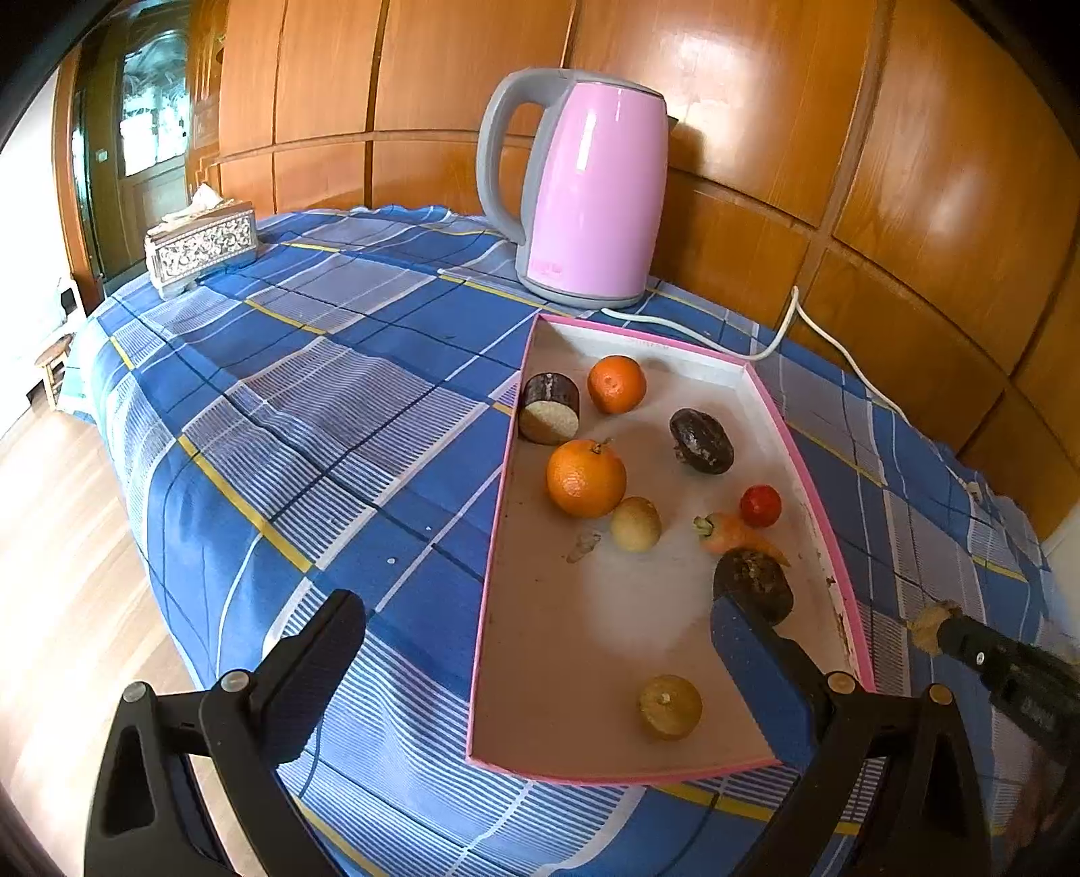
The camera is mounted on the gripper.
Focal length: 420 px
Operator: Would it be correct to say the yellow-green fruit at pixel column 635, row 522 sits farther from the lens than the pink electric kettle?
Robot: no
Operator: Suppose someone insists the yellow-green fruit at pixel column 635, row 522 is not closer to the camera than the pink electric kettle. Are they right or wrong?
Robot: wrong
